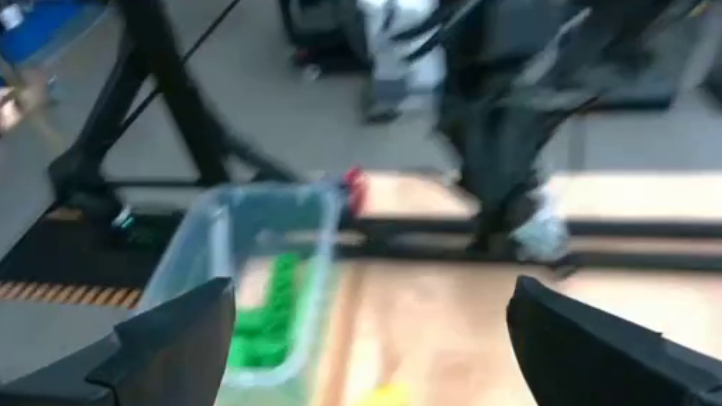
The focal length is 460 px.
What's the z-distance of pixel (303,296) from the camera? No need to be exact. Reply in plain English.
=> Its depth is about 0.6 m.
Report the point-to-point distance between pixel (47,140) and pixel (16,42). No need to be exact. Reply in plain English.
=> The distance is about 0.9 m.
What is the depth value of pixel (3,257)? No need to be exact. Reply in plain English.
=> Pixel (3,257) sits about 2.0 m away.
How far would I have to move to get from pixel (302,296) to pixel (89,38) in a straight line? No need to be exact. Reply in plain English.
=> It comes to 4.2 m.
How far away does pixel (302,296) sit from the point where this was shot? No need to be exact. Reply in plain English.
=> Maybe 0.6 m.
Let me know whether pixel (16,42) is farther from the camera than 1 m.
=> Yes
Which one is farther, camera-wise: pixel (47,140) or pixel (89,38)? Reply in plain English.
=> Looks like pixel (89,38).
